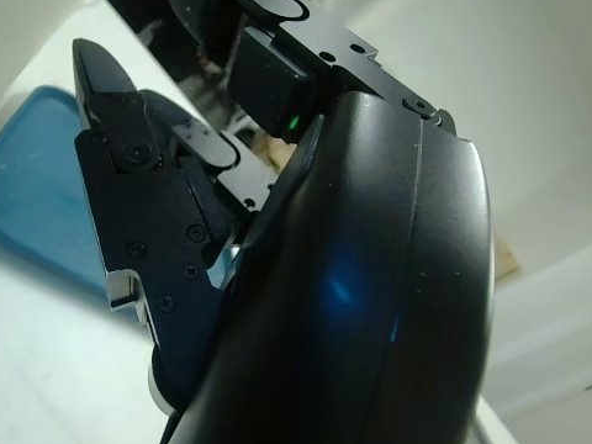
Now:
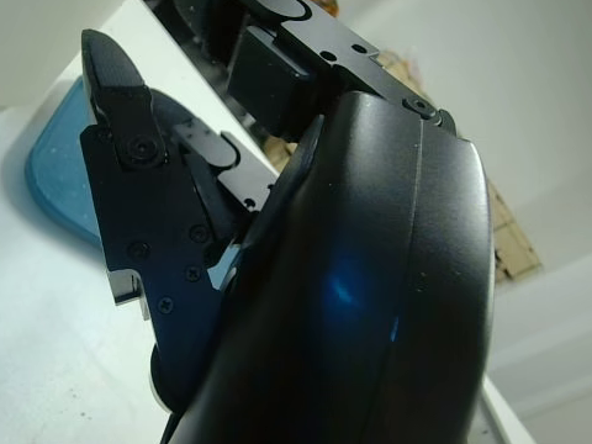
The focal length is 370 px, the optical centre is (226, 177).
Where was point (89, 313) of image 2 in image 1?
[35, 342]
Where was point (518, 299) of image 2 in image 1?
[498, 303]
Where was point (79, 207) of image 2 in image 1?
[29, 227]
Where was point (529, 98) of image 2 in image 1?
[503, 106]
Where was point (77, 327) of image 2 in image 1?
[20, 358]
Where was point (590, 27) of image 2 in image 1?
[559, 38]
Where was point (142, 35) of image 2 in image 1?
[113, 45]
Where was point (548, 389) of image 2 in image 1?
[530, 392]
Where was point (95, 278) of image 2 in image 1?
[44, 303]
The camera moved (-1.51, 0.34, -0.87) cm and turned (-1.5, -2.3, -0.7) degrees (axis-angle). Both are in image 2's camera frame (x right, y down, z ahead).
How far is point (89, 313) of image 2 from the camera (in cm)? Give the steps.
Same point in image 1: (35, 342)
Lens distortion: small
With the camera's turn undone = (35, 342) rotated by (1.5, 2.3, 0.7) degrees = (54, 325)
Disparity in x = 54 - 89 = -35 px
Pixels from centre = 54 - 226 = -172 px
Depth = (focal length * move right - pixels from centre * move ahead) / disparity = (370 * (-1.51) - (-172) * (-0.87)) / (-35) = (-558.7 - 149.64) / (-35) = -708.34 / (-35) = 20.2 cm
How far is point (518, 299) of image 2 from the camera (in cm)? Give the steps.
Same point in image 1: (498, 303)
Lens distortion: small
With the camera's turn undone = (498, 303) rotated by (1.5, 2.3, 0.7) degrees = (517, 299)
Disparity in x = 517 - 518 = -1 px, too small to triangulate
Depth by eye ~ 274.7 cm
